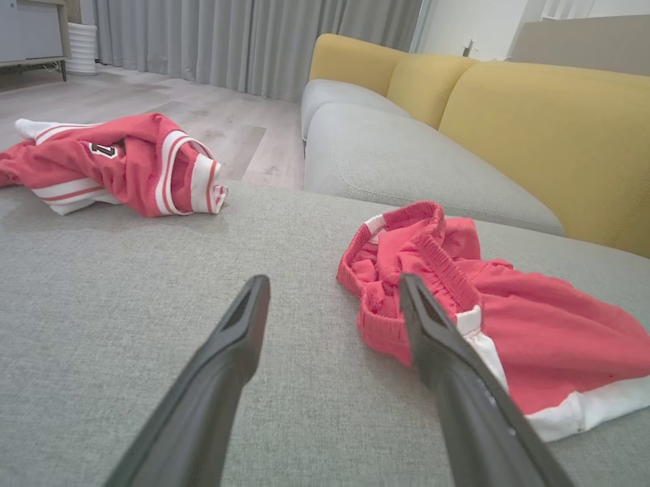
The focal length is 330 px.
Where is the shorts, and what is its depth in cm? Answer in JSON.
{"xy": [508, 325], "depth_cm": 23.2}
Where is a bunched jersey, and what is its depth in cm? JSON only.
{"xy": [101, 166], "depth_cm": 27.1}
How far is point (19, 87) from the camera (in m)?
1.911
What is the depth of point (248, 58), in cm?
325.7
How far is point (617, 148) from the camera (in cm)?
68.9
